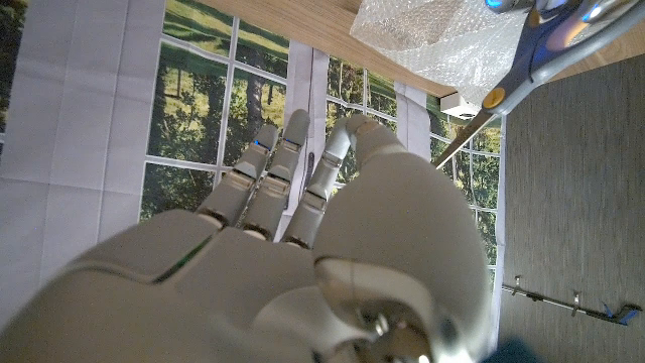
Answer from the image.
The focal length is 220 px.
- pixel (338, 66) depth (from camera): 22.5 inches.
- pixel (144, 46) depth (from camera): 15.0 inches.
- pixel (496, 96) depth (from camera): 6.7 inches.
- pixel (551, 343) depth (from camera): 58.5 inches.
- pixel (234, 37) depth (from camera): 17.8 inches.
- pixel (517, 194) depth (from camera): 65.3 inches.
